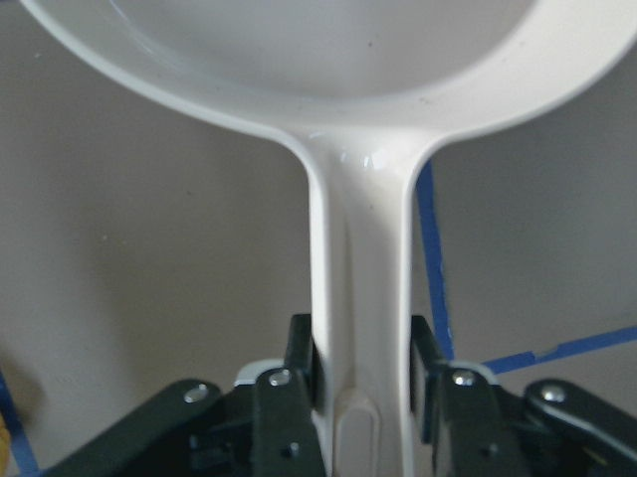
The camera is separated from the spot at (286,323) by 24 cm.
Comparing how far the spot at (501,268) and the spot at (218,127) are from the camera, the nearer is the spot at (218,127).
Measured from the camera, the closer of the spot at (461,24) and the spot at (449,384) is the spot at (449,384).
